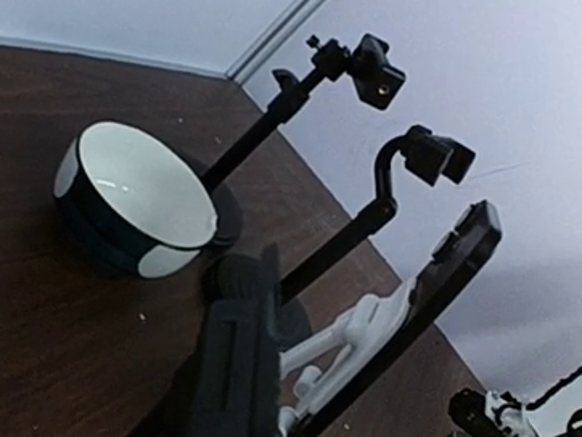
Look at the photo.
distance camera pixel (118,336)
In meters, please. It's 0.322 m away.
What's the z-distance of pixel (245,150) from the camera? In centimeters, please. 46.4 cm, roughly.
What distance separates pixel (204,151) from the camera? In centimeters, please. Its depth is about 59.5 cm.
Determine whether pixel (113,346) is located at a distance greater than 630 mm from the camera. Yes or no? No.
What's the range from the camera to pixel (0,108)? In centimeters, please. 37.4 cm.
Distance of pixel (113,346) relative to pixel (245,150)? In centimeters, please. They're about 21.6 cm apart.
